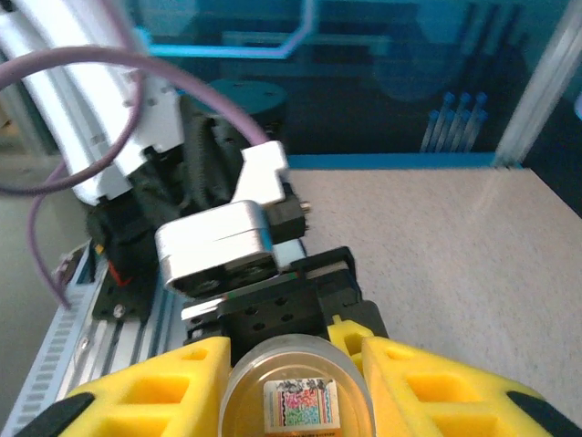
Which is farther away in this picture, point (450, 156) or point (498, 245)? point (450, 156)
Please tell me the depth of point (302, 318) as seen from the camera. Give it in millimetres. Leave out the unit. 184
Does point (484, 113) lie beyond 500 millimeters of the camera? Yes.
